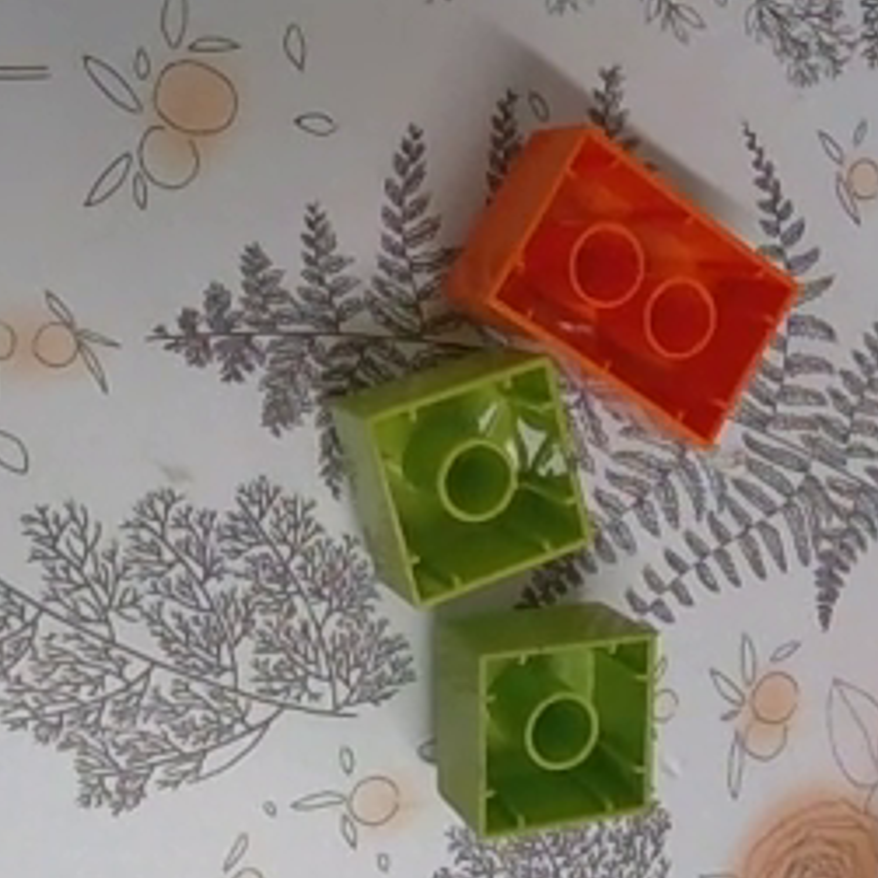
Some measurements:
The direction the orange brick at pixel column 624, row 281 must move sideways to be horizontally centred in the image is left.
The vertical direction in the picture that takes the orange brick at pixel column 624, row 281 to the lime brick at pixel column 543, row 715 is down.
